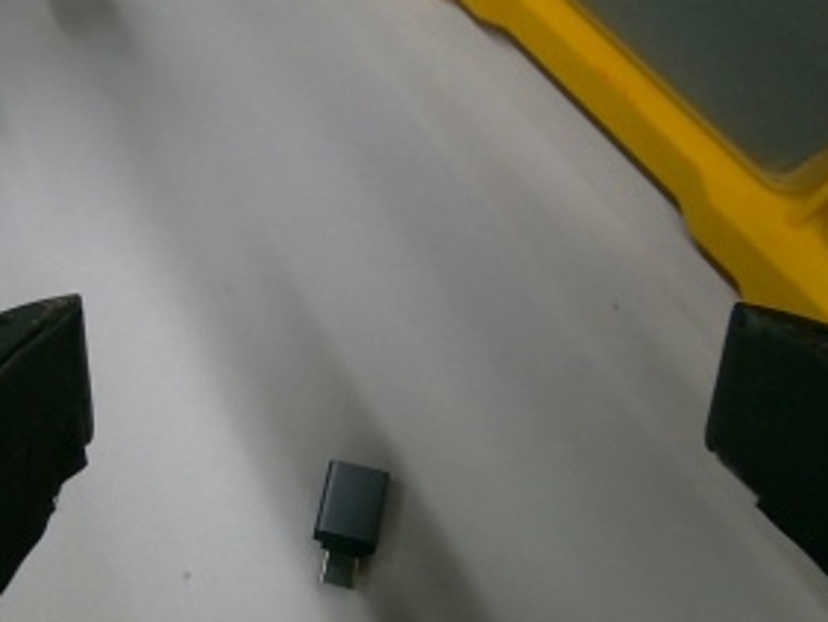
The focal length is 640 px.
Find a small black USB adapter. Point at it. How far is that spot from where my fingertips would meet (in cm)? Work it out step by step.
Where the fingertips would meet: at (384, 306), depth ≈ 11.2 cm
Small black USB adapter: at (350, 503), depth ≈ 14.6 cm
Ahead = object depth − fingertip depth = 14.6 − 11.2 = 3.4 cm
Right of the fingertips ≈ -0.5 cm
Down from the fingertips ≈ 4.7 cm
Straight-line distance = √(ahead² + right² + down²) = √(3.4² + (-0.5)² + 4.7²) = 5.8 cm
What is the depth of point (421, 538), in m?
0.15
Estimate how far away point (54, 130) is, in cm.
21.4
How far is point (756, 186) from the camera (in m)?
0.15
